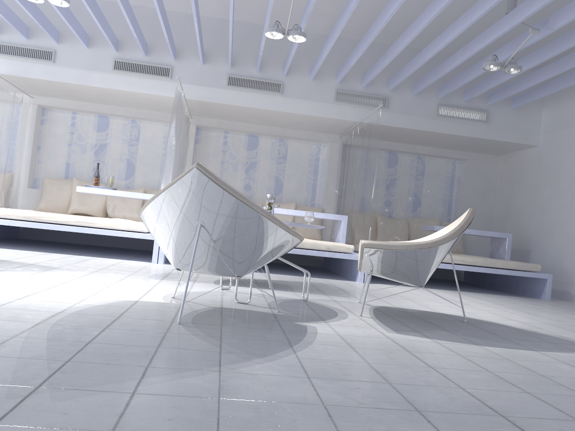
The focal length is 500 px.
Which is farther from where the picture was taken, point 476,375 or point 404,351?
point 404,351

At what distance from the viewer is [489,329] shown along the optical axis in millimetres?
3076

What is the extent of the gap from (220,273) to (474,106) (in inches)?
210

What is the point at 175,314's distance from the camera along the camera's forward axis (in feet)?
8.21

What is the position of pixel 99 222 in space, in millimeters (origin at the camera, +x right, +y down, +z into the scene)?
(-1939, 72, 5125)

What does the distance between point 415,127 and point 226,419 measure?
594 cm

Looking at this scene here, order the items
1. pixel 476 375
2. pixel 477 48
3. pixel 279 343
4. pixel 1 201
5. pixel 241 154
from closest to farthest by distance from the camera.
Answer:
pixel 476 375 → pixel 279 343 → pixel 477 48 → pixel 1 201 → pixel 241 154

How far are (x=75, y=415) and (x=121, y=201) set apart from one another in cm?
606

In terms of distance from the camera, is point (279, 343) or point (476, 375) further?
point (279, 343)

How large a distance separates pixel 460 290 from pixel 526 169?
7.98 feet

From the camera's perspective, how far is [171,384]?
143 centimetres

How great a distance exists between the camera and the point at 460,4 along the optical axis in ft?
17.5

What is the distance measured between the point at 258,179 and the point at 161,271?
329 centimetres

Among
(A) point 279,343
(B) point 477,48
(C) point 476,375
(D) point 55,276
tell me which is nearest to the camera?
(C) point 476,375

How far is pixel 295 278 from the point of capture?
5.14 meters

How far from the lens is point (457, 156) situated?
7.73 m

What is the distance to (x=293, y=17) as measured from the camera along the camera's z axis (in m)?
6.06

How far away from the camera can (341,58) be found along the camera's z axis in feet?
21.3

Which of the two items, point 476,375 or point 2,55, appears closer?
point 476,375

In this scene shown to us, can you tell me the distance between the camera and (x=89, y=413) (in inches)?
45.9

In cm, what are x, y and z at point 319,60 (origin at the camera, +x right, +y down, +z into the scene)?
(37, -181, 582)

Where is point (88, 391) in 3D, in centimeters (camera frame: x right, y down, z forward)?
(-52, 46, 131)

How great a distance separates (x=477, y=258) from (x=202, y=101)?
149 inches
